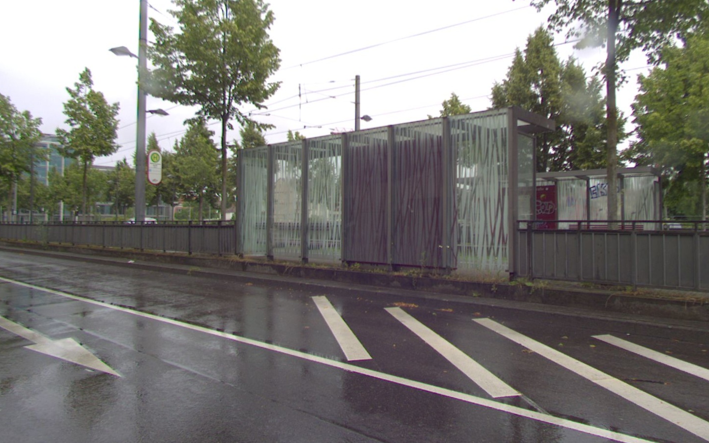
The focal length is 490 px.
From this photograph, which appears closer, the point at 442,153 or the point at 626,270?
the point at 626,270

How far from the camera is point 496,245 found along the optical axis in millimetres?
7672

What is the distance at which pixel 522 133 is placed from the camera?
7.83m

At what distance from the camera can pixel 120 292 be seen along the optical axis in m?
16.8

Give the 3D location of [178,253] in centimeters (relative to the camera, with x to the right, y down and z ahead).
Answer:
(-504, 87, 1433)

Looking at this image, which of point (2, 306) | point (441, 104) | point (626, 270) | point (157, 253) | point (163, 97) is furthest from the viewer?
point (441, 104)

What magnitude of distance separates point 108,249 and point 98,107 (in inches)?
228

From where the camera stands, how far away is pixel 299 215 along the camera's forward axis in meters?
10.6

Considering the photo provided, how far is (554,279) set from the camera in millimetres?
6987

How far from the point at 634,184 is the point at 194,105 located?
1510 centimetres

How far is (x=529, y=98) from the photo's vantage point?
96.4 ft

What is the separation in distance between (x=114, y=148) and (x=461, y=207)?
16561mm

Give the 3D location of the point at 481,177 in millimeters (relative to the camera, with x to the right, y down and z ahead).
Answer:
(2056, -695, 7828)

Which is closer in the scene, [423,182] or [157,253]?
[423,182]

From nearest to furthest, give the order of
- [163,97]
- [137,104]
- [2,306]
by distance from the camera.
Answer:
1. [2,306]
2. [163,97]
3. [137,104]

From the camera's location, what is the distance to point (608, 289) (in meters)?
6.65

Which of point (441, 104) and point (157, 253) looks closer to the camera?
point (157, 253)

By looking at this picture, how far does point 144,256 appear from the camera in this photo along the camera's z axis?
15.1 meters

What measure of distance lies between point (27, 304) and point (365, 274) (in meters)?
5.85

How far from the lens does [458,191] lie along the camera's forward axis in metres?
8.29

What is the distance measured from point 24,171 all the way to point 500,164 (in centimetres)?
2753

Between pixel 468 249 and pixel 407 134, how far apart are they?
2413mm

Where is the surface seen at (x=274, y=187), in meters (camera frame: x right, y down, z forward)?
(-1.83, -0.78, 11.36)
